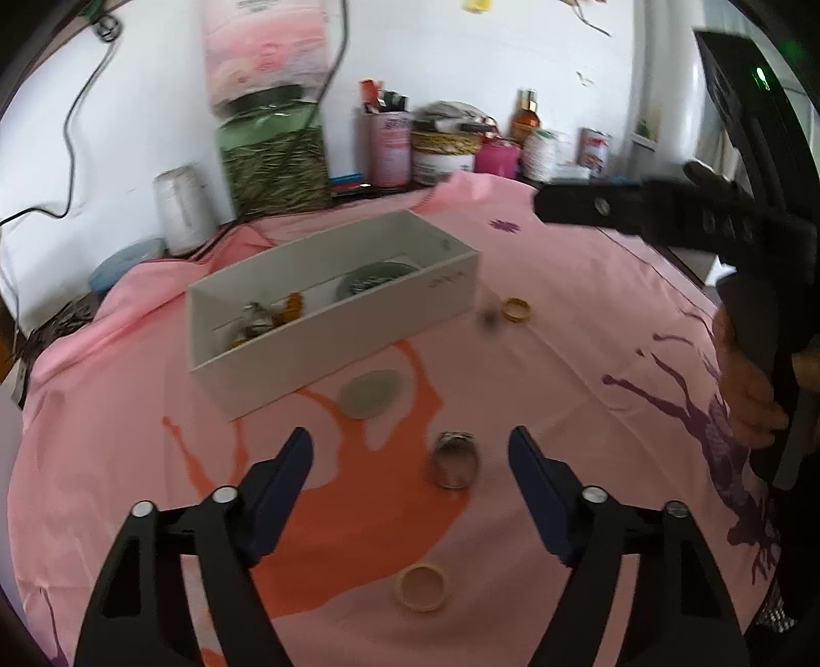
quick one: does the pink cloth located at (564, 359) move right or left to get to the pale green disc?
Left
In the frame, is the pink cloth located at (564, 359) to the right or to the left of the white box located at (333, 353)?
Right
